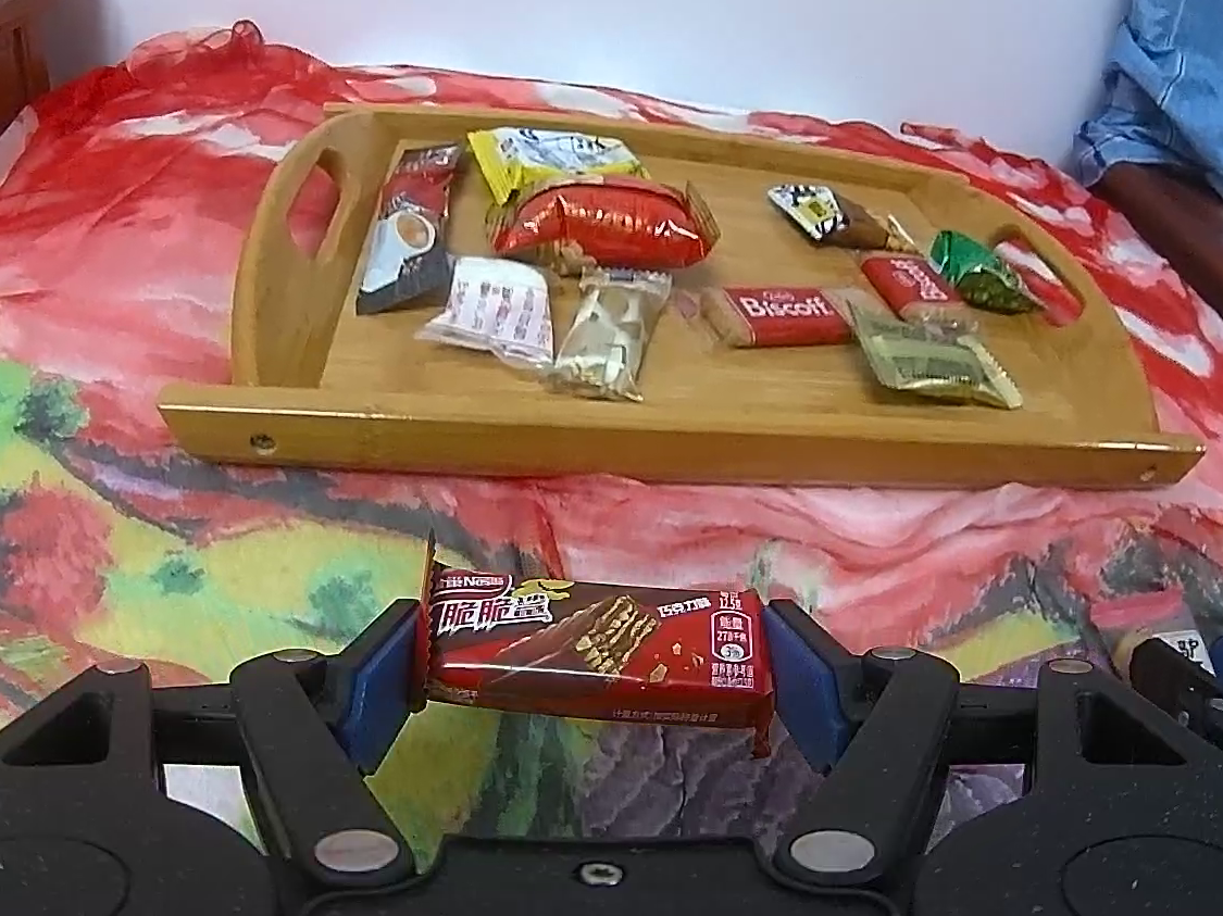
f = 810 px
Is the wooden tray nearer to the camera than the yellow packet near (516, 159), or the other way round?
The wooden tray.
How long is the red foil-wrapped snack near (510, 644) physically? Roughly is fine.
0.06 metres.
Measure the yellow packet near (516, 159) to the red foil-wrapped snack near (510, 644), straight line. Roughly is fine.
0.27 metres.
